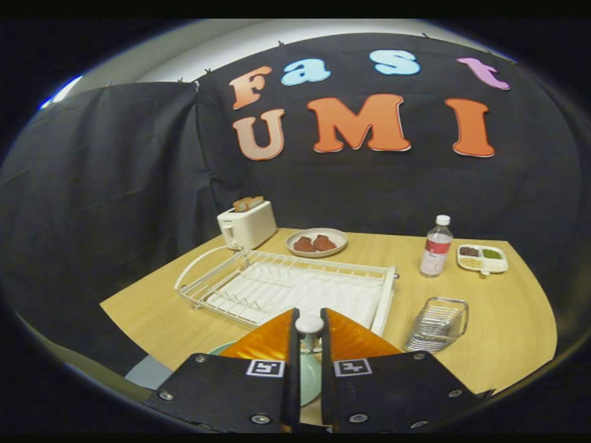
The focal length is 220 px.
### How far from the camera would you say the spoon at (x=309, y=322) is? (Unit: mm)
Approx. 117 mm

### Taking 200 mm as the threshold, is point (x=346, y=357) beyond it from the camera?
No

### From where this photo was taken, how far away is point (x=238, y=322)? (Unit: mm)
Approx. 397 mm

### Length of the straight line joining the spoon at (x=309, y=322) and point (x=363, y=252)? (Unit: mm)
Approx. 560 mm

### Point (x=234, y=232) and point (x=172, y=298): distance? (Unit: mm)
Approx. 316 mm

